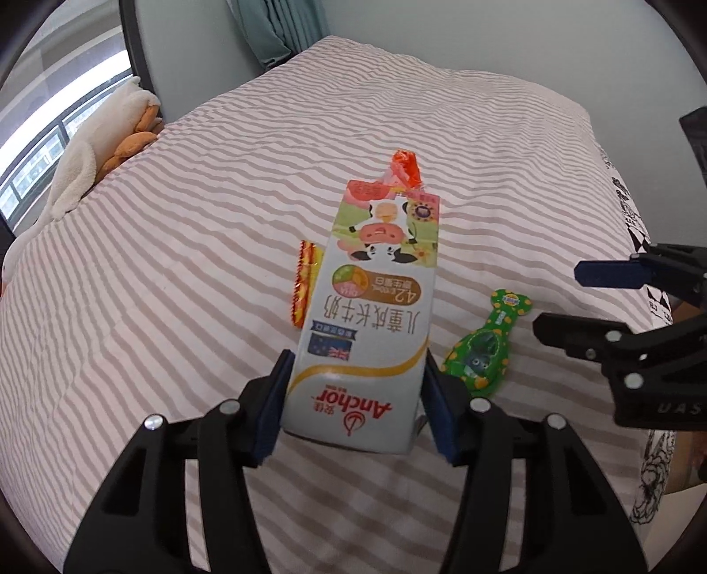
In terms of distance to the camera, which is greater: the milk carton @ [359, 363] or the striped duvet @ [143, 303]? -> the striped duvet
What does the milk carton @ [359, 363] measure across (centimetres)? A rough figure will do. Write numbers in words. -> five centimetres
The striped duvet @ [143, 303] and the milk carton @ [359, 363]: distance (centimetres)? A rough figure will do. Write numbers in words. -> twenty-six centimetres
